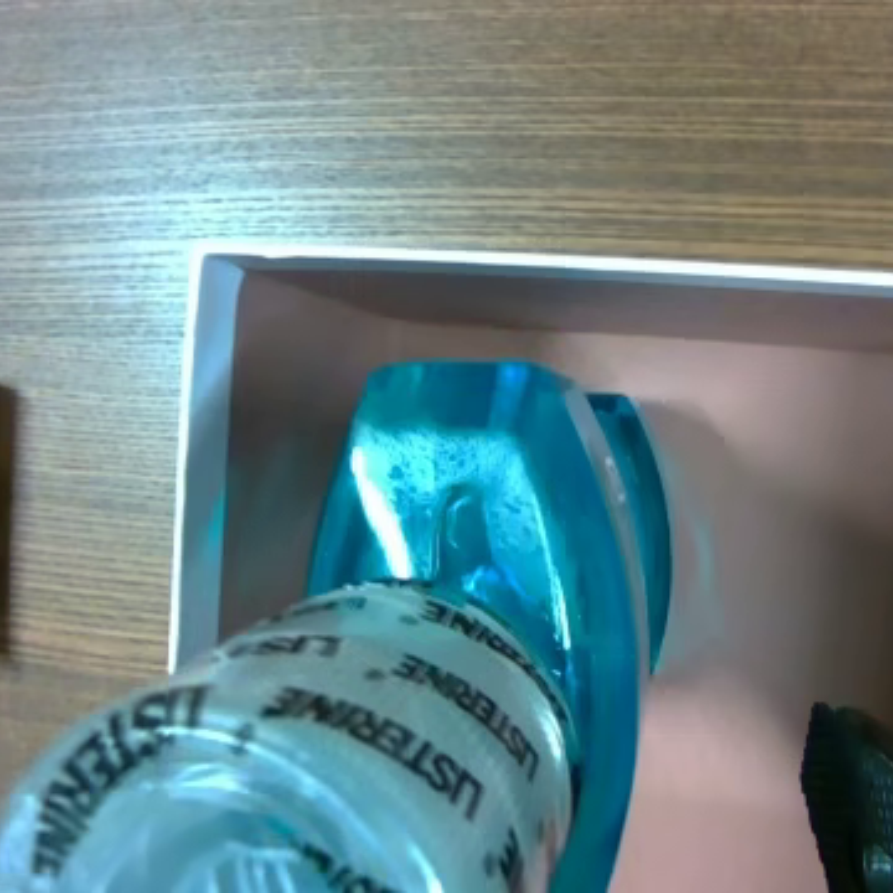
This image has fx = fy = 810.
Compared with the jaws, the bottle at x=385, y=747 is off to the left.
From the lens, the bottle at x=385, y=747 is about 0.05 meters away.
